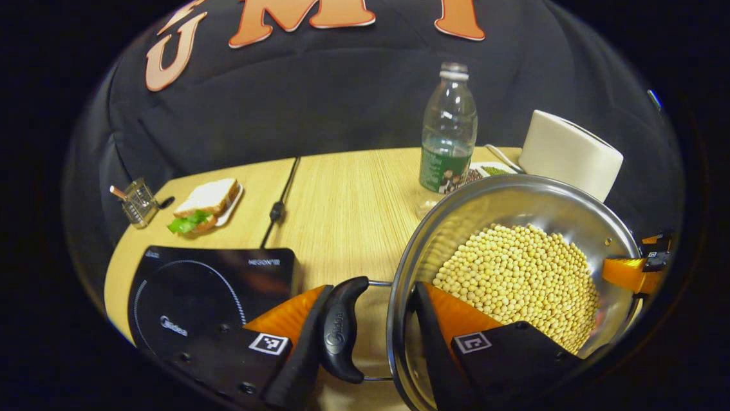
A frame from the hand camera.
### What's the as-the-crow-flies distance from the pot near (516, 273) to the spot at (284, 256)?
23.6 cm

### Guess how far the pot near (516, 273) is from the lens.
15.1 cm

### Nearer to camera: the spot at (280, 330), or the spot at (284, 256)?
The spot at (280, 330)

